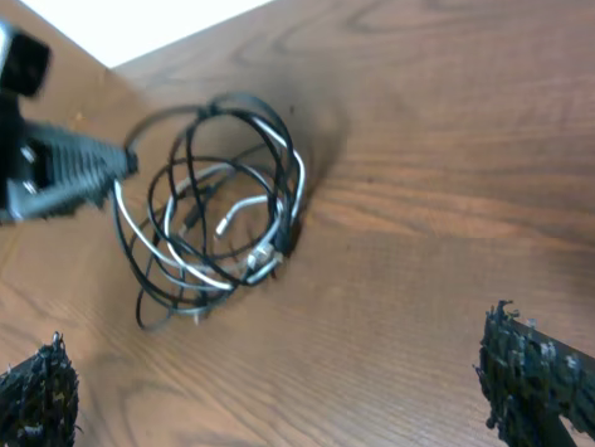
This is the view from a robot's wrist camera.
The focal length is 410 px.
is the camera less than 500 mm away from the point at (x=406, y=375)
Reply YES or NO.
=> YES
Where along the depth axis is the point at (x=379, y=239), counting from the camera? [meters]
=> 0.324 m
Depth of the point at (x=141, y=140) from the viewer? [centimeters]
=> 65.3 cm
